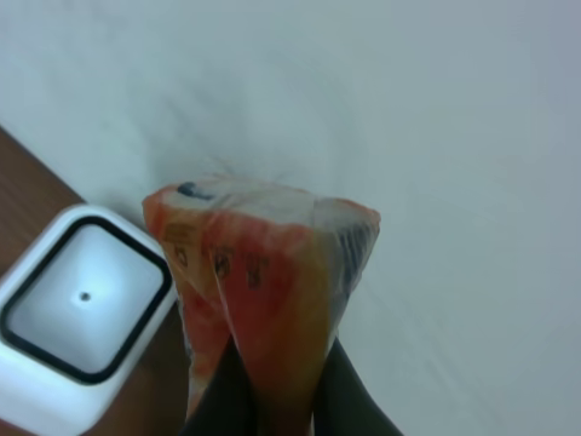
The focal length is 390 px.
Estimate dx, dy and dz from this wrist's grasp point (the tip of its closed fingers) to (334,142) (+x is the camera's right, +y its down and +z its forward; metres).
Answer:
(0.030, -0.078, 0.135)

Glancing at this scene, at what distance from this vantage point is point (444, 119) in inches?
8.36

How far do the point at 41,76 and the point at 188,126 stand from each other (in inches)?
4.57

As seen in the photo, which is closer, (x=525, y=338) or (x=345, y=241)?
(x=345, y=241)

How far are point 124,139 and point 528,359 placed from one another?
32.0cm

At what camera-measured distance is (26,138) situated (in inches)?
12.01

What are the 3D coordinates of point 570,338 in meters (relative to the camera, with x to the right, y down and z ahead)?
(0.182, 0.079, 0.263)

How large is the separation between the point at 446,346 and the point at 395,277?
71mm

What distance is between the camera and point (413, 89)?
0.683 feet

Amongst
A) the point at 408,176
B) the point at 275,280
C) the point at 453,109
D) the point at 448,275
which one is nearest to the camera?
the point at 275,280

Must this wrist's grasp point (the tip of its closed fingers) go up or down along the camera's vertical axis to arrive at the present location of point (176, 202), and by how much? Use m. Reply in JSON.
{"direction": "up", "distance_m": 0.038}

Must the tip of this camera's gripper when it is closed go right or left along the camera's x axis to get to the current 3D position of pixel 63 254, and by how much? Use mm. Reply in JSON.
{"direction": "left", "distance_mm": 126}

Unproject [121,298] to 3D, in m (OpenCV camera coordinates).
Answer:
(-0.102, 0.049, 0.233)

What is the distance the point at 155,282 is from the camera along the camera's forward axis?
0.246 m

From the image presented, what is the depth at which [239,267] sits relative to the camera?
0.075m

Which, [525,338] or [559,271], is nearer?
[559,271]

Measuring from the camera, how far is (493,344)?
27.9 cm

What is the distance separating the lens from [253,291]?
7.3 cm

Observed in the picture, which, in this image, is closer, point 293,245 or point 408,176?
point 293,245

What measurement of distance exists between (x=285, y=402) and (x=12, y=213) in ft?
0.991

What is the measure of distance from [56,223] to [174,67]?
0.380 feet

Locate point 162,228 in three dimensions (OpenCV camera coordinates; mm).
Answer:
(-31, 3, 94)

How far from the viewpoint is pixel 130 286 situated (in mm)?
236

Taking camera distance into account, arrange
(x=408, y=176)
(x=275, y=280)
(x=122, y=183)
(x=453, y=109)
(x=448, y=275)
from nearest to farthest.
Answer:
(x=275, y=280)
(x=453, y=109)
(x=408, y=176)
(x=448, y=275)
(x=122, y=183)

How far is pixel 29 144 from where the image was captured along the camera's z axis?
1.011 ft

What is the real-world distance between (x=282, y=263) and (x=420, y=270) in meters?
0.213

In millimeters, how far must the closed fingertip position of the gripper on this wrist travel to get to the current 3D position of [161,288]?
171
